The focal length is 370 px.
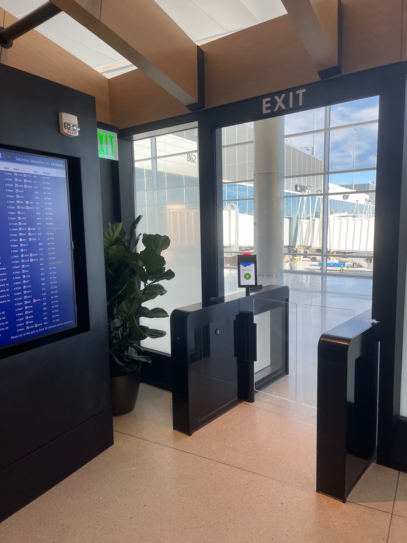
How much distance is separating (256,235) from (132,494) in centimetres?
642

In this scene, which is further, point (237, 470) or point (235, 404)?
point (235, 404)

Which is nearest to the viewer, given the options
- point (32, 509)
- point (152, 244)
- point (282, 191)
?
point (32, 509)

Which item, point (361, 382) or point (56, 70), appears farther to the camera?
point (56, 70)

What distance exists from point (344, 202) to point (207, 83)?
258 inches

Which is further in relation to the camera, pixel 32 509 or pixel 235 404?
pixel 235 404

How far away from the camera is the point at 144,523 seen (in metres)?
1.61

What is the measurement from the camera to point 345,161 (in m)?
8.21

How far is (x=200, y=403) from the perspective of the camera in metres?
2.36

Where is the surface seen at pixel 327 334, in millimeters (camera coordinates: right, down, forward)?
(579, 291, 1720)

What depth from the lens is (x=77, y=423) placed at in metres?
2.02

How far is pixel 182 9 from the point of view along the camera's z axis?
4.48 metres

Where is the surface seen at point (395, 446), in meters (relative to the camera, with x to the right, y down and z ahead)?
(1.02, 0.93, 1.97)

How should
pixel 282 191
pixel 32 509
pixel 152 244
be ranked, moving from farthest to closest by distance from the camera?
1. pixel 282 191
2. pixel 152 244
3. pixel 32 509

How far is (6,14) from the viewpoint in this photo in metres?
2.15

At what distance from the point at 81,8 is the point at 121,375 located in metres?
2.09

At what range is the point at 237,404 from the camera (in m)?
2.68

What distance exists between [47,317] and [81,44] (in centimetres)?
502

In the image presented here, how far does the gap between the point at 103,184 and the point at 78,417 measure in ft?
5.93

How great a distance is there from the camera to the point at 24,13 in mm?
4578

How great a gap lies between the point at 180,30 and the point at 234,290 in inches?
222

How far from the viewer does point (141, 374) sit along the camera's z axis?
10.4 feet

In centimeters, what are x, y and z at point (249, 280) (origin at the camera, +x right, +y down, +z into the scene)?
(32, 7, 261)
